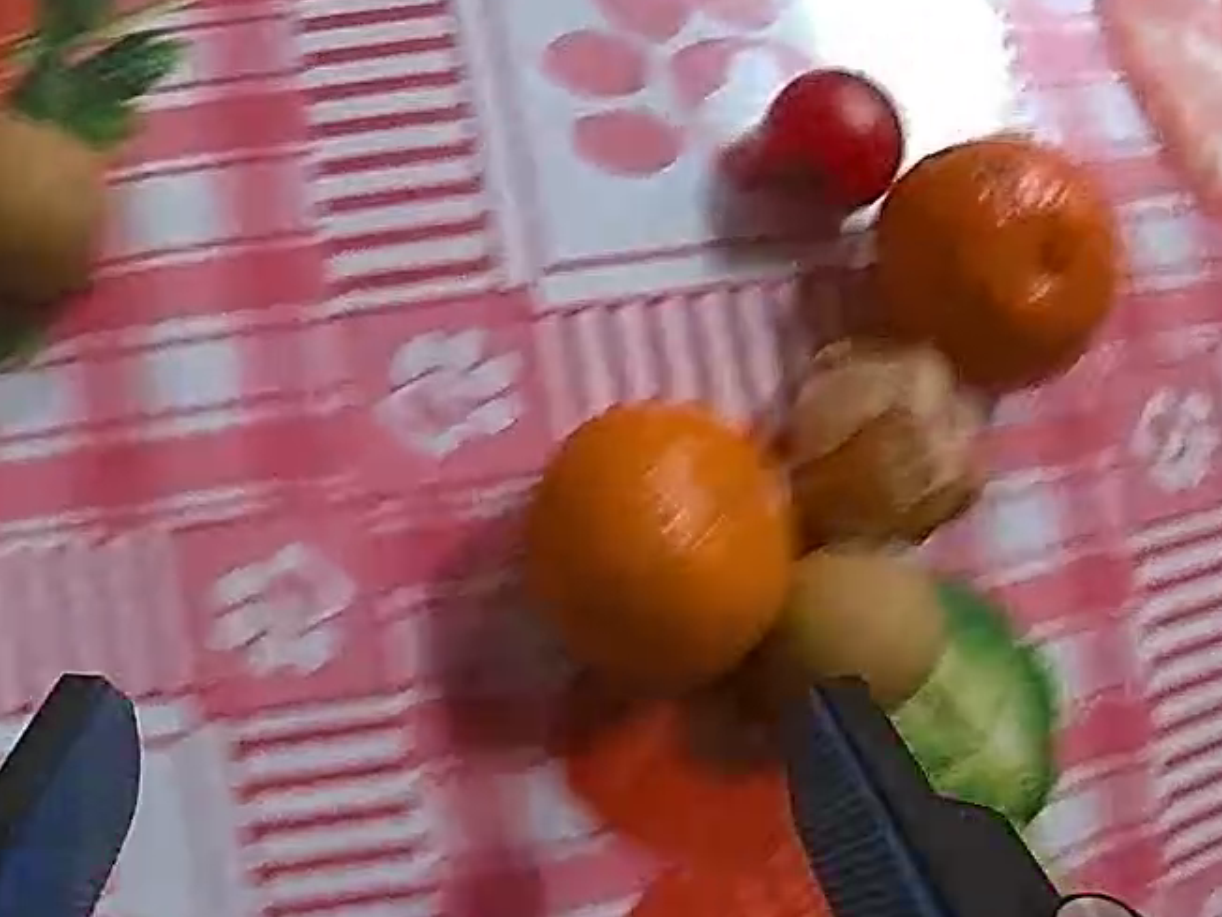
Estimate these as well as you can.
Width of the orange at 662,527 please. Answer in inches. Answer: About 1.4 inches
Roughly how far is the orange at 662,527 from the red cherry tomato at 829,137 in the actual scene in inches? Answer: About 2.7 inches
